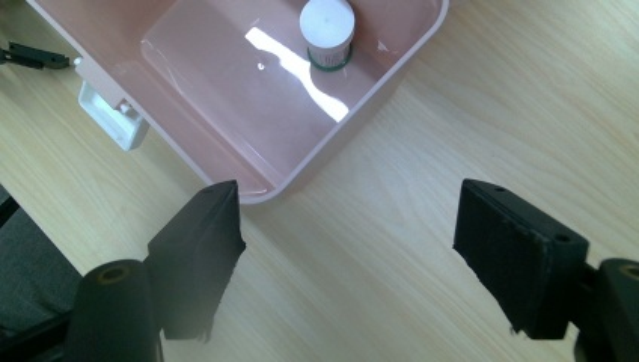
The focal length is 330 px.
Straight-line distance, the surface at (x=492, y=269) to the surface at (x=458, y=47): 10 inches.
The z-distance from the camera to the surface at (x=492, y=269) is 3 inches.
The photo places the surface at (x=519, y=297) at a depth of 3 inches.
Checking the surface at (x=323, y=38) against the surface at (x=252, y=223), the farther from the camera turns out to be the surface at (x=252, y=223).
